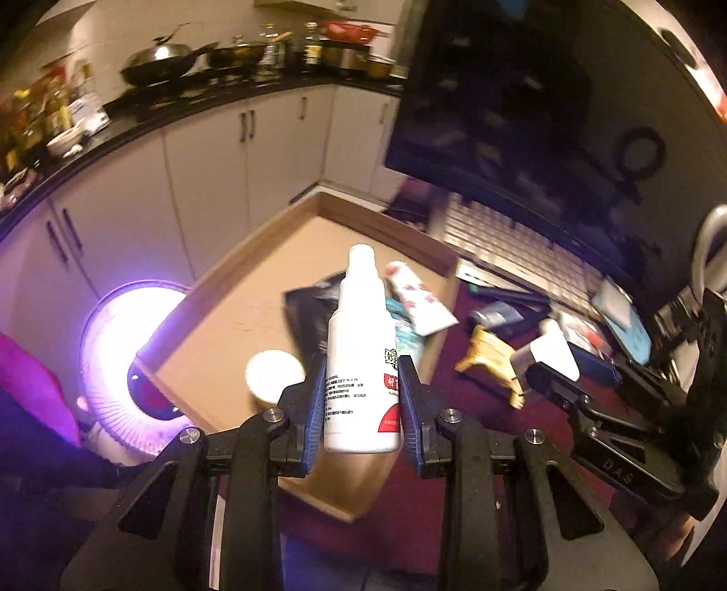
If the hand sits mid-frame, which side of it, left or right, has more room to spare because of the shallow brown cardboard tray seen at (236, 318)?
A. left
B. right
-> B
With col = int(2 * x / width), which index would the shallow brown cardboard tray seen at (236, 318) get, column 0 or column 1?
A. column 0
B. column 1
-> A
